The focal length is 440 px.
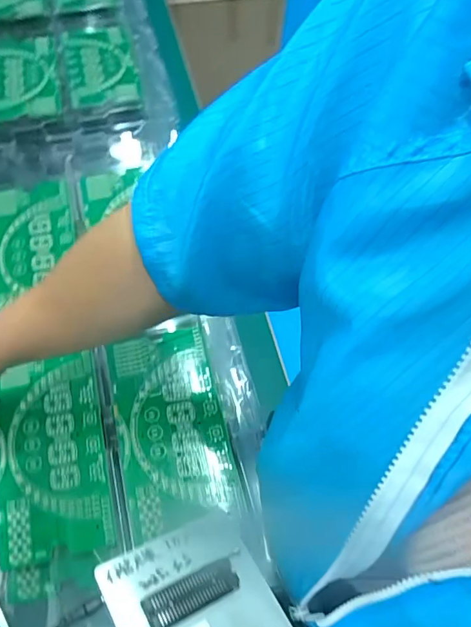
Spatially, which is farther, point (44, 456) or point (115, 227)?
point (44, 456)

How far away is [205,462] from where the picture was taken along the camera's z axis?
0.433 m

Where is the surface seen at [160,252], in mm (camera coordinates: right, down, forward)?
(-54, -35, 327)

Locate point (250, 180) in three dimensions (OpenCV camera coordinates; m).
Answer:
(0.007, -0.065, 0.265)

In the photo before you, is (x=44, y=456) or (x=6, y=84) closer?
(x=44, y=456)

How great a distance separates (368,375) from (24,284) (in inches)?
19.38

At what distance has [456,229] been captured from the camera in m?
0.191

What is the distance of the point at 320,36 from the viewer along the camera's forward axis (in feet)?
0.804

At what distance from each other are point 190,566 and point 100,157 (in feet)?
2.049

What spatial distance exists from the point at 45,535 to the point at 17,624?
86 millimetres

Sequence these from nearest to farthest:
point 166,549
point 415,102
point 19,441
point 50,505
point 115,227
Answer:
point 415,102 < point 166,549 < point 115,227 < point 50,505 < point 19,441

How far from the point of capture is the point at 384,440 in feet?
0.662

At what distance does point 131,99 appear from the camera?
0.767 m

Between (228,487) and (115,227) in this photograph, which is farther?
(228,487)

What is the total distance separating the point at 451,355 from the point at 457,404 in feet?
0.069

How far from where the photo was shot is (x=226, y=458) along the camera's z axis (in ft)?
1.429

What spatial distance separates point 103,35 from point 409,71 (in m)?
0.837

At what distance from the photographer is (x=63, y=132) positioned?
28.74 inches

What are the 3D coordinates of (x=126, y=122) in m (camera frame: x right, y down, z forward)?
(-0.168, -0.264, 0.750)

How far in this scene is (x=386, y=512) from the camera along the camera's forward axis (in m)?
0.195

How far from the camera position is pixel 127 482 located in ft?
1.371

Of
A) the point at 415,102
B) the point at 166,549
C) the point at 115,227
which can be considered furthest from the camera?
the point at 115,227

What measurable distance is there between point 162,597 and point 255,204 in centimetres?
25.4
